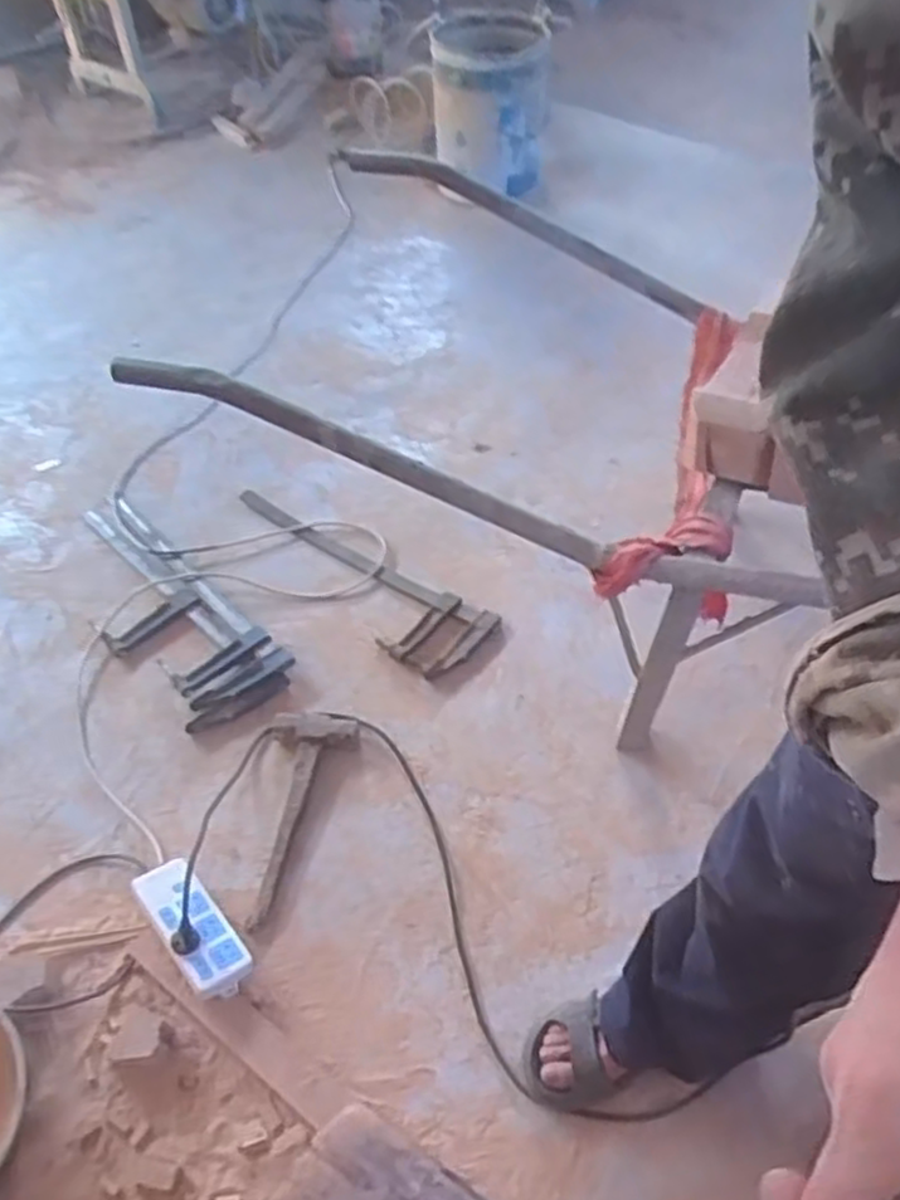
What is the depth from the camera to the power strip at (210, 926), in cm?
113.5
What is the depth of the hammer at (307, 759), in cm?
126.3
